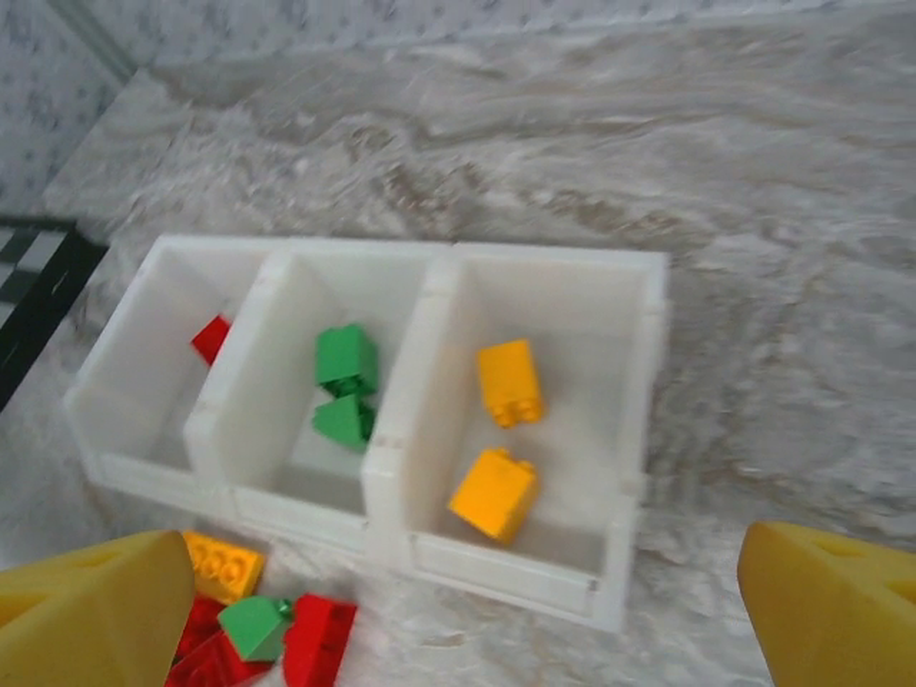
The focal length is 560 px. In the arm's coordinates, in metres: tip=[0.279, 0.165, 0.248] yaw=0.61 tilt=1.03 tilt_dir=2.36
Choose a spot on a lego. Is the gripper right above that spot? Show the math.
Lego: pixel (497, 493)
Where the gripper would land: (600, 645)
Offset right in the picture ~ -0.041 m
Offset up in the picture ~ 0.071 m
Picture right, in the arm's axes = (cos(yaw), sin(yaw)) = (cos(0.61), sin(0.61)) = (0.820, 0.573)
Picture up, in the arm's axes = (-sin(yaw), cos(yaw)) = (-0.573, 0.820)
Move = offset right * picture right + offset up * picture up = -0.041 * (0.820, 0.573) + 0.071 * (-0.573, 0.820) = (-0.074, 0.035) m
Goal = tip + move = (0.279, 0.165) + (-0.074, 0.035) = (0.205, 0.200) m
Length of the move = sqrt((-0.074)**2 + 0.035**2) = 0.082 m
Lined up (within 0.02 m)? 0.082 >= 0.02, so no
